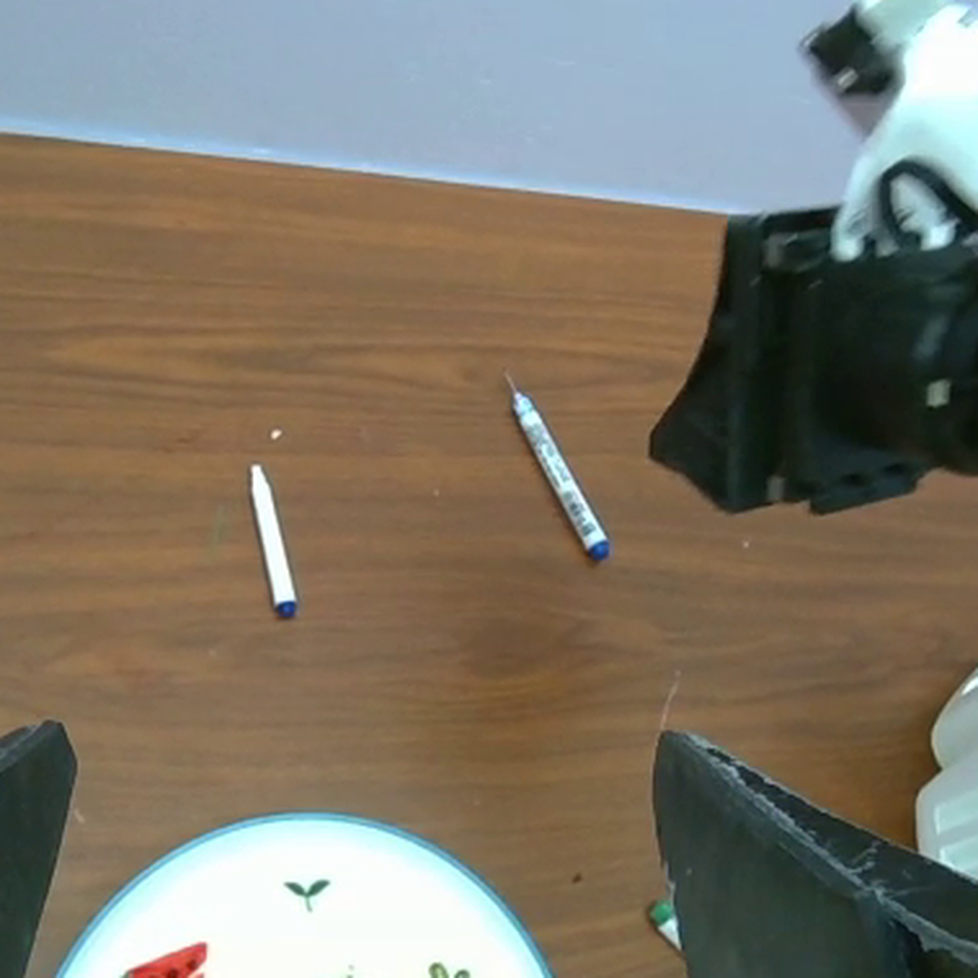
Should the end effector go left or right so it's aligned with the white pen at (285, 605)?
Left
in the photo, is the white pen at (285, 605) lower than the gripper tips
No
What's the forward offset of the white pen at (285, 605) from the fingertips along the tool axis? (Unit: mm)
About 228 mm
